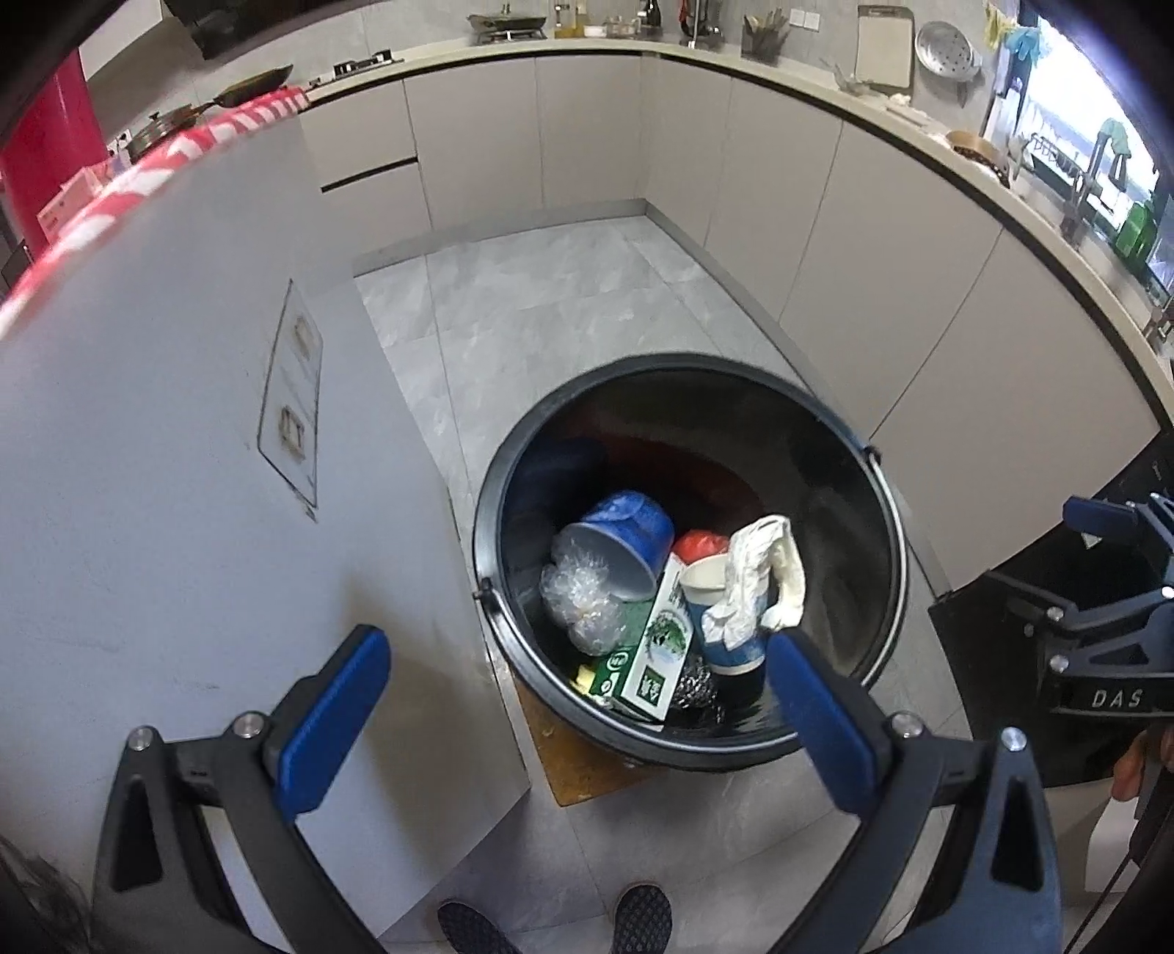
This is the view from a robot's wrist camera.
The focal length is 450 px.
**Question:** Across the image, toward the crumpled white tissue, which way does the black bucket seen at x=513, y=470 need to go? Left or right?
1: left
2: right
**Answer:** 2

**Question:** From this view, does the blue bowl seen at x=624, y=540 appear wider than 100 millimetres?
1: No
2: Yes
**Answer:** 1

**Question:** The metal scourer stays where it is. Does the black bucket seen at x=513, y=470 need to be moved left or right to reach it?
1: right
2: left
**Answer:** 1

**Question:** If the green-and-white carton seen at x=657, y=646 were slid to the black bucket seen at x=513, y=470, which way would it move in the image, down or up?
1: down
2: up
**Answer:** 2

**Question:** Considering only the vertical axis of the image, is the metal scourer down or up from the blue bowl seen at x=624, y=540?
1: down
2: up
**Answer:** 1

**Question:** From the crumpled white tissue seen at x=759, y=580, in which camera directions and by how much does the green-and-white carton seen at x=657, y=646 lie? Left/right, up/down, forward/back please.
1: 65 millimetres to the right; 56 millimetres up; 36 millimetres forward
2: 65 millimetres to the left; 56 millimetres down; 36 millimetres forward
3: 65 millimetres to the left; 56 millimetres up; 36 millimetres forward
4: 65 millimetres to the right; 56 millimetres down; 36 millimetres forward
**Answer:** 2

